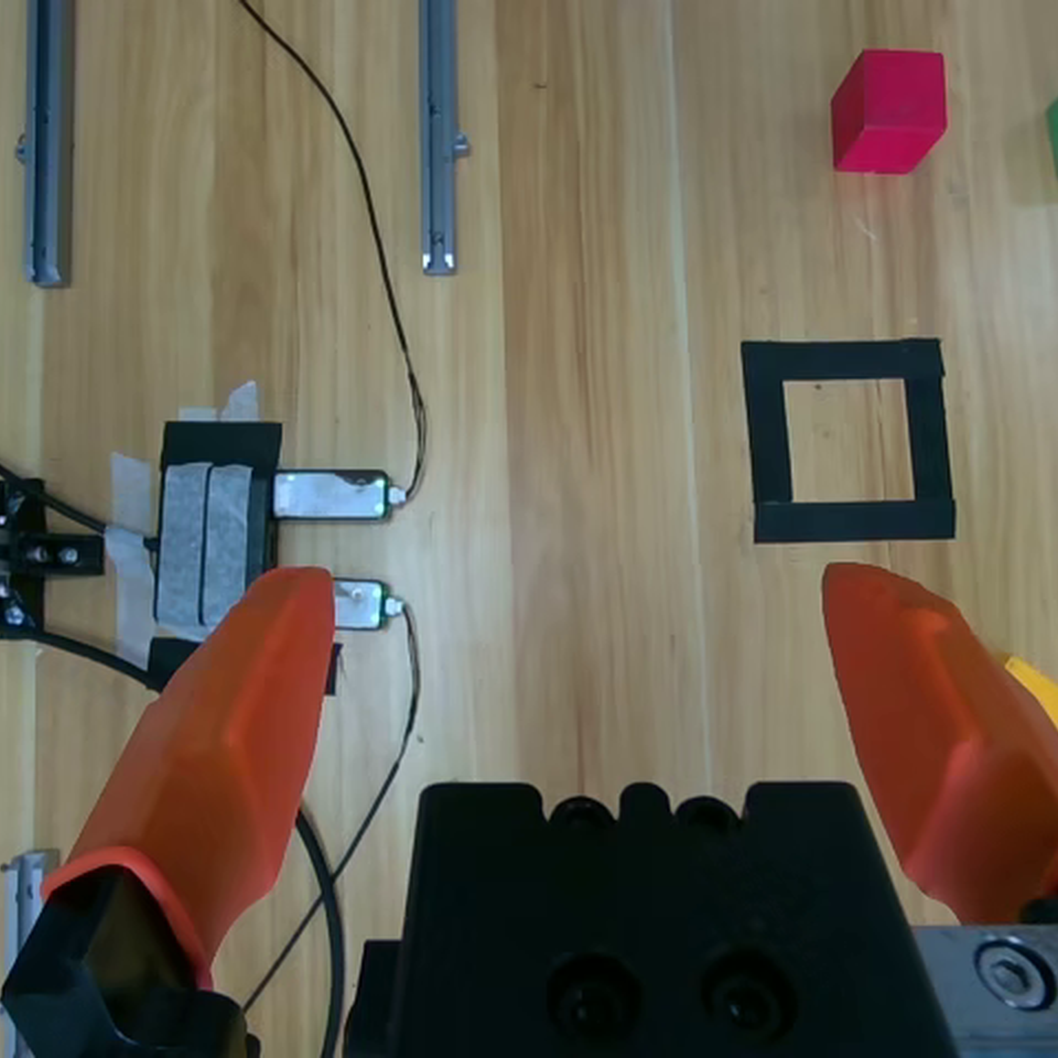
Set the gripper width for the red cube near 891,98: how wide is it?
5.5 cm
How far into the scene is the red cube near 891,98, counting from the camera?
40.6 cm
